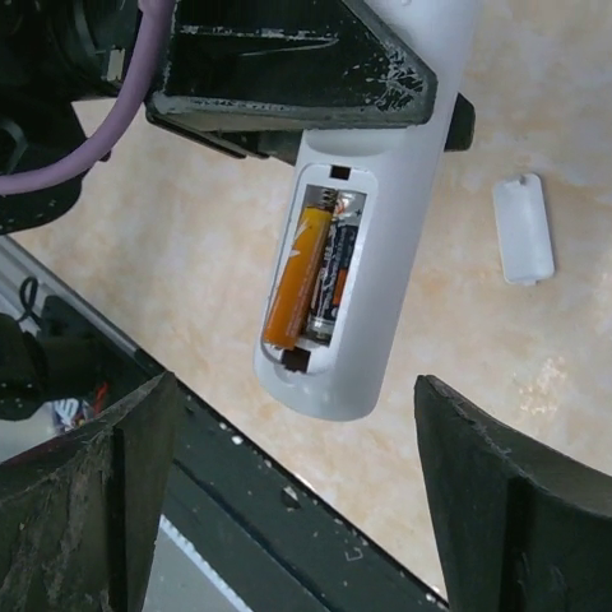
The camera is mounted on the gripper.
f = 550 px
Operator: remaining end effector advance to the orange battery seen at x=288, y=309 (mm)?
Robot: 24 mm
